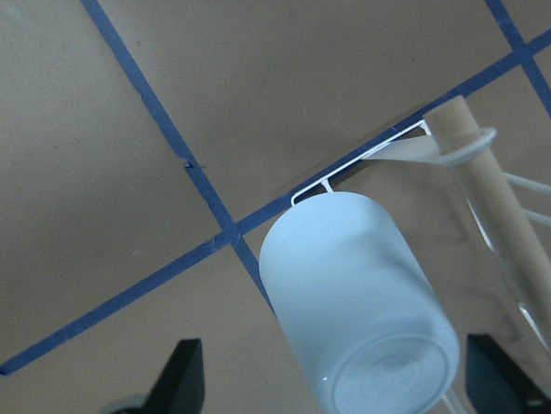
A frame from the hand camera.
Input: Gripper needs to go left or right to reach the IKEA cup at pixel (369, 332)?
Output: right
